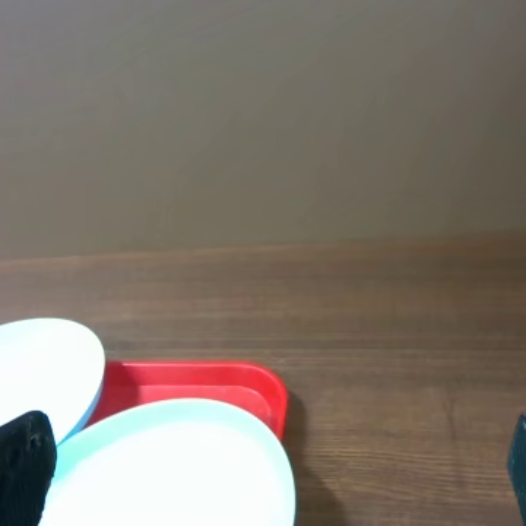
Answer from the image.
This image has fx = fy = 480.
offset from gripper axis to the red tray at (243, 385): left by 3.3 cm and down by 18.0 cm
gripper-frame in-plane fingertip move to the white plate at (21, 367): left by 23.3 cm and down by 18.8 cm
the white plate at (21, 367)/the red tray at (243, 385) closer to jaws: the red tray
